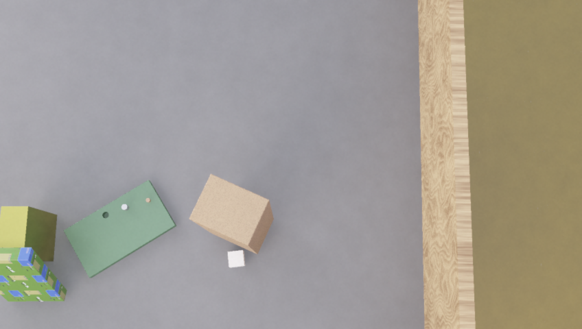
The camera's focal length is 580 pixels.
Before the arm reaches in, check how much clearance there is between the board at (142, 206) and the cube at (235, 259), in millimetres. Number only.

101

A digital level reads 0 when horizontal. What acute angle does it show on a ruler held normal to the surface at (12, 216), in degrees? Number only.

90

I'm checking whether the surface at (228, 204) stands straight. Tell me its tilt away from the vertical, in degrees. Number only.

90

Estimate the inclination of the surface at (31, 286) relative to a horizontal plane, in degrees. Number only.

67

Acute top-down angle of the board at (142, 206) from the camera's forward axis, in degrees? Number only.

57

